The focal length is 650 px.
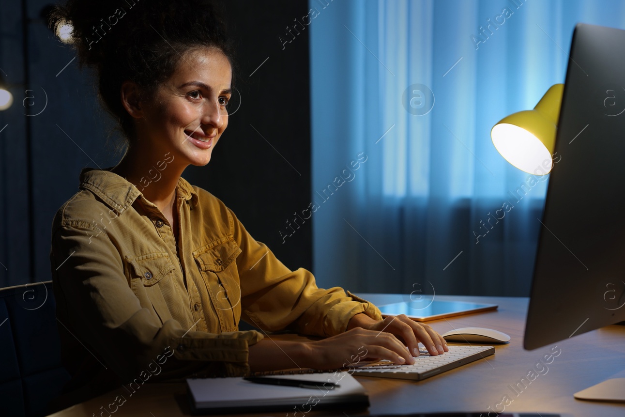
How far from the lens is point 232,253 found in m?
1.40

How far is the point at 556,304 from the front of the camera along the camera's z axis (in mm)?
700

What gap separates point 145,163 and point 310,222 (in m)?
2.05

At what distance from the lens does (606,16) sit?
255 cm

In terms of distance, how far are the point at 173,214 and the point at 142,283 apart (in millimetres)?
231

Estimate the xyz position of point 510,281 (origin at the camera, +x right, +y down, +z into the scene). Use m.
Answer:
(0.86, 0.32, 2.81)

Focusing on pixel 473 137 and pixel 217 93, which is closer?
pixel 217 93

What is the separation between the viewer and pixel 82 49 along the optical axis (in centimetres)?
138

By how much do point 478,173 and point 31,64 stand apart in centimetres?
186

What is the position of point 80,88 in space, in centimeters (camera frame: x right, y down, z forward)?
(-94, -49, 263)

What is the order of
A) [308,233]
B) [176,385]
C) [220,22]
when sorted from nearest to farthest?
[176,385] < [220,22] < [308,233]

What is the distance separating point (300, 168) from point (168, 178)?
2.06 metres

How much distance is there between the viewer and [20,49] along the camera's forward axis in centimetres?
234

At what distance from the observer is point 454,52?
112 inches

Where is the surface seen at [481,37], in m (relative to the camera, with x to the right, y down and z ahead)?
(0.74, -0.75, 2.80)

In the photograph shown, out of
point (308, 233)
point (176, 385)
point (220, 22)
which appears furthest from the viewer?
point (308, 233)

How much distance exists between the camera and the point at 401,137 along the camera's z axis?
2991mm

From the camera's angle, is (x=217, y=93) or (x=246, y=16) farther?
(x=246, y=16)

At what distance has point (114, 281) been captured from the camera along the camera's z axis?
38.9 inches

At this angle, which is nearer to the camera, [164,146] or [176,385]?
[176,385]

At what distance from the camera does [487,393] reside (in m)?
0.84

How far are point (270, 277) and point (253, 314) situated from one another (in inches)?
3.4

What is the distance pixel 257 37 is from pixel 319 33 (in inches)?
15.7
